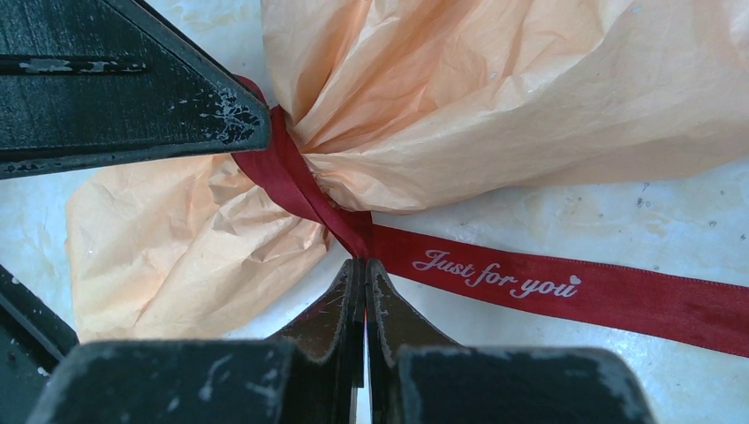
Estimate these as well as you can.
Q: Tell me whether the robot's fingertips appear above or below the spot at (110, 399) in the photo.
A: above
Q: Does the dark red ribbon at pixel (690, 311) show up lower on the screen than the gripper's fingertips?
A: yes
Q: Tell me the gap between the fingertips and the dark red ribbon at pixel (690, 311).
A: about 12.7 centimetres
